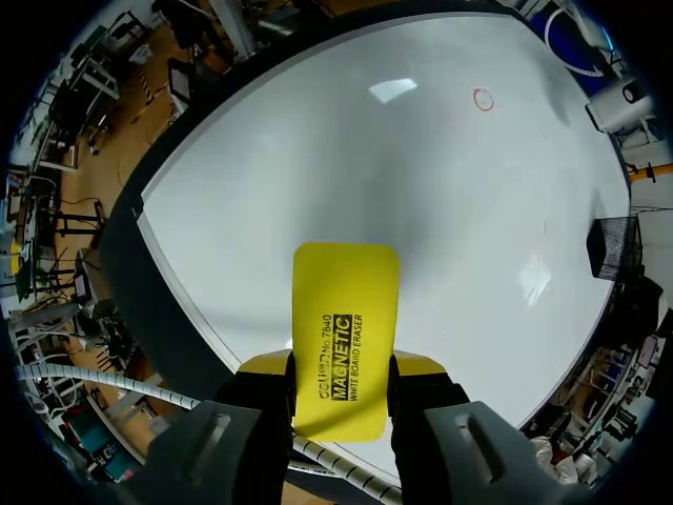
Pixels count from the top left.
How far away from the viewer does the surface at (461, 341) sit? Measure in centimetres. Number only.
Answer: 17
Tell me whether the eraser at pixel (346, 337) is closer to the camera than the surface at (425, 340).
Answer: yes
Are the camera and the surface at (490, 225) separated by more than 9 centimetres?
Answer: yes
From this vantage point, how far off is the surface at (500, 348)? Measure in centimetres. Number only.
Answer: 17
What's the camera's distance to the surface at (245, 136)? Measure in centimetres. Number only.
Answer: 17
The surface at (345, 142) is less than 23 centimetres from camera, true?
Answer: yes
